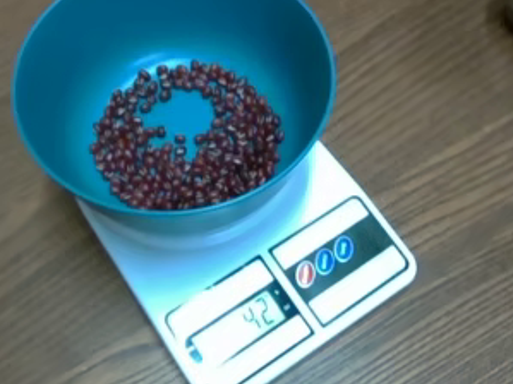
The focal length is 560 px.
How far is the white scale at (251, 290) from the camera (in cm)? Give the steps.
Actual size: about 15.1 cm
Edges: (146, 310), (349, 175)
Size in the image = sqrt((349 - 146)^2 + (310 - 175)^2) = 244 px
Distance = focal length * actual size / size in the image = 560 * 15.1 / 244 = 34.7 cm
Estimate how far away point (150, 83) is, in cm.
35.8
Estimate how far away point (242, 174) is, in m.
0.33
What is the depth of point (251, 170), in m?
0.33
